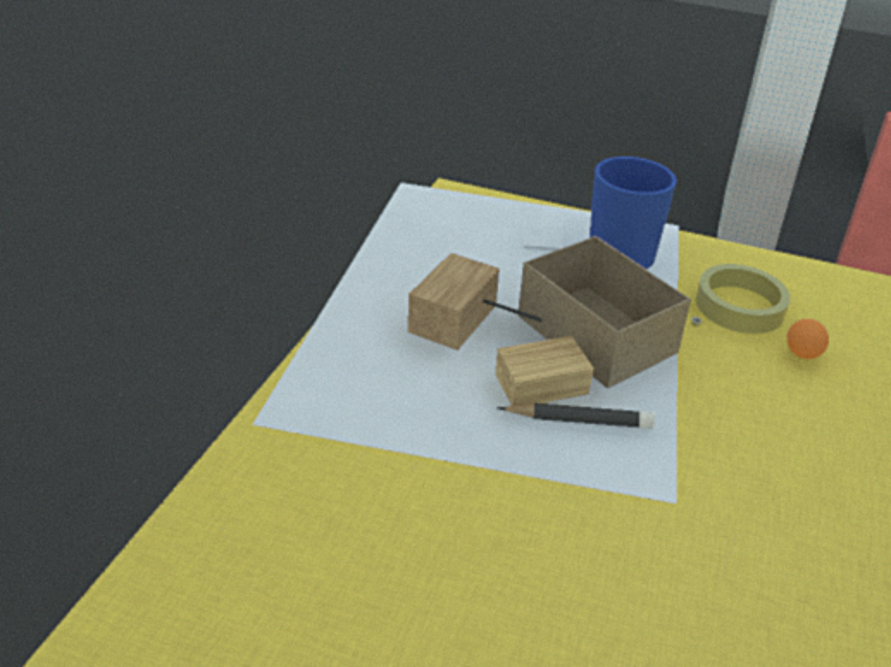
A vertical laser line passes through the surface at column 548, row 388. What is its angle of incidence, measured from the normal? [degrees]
90

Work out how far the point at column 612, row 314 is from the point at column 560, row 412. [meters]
0.175

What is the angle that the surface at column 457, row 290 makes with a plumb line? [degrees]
90

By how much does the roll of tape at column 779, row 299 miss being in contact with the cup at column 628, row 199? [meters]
0.061

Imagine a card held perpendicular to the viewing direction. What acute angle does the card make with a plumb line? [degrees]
38

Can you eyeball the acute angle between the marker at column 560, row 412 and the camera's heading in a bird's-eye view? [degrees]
87

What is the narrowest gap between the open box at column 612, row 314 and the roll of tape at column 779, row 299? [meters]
0.071

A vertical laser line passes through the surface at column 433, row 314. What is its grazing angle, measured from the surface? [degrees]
0

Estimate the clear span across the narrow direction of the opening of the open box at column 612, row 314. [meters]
0.093

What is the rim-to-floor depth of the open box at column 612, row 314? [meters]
0.063

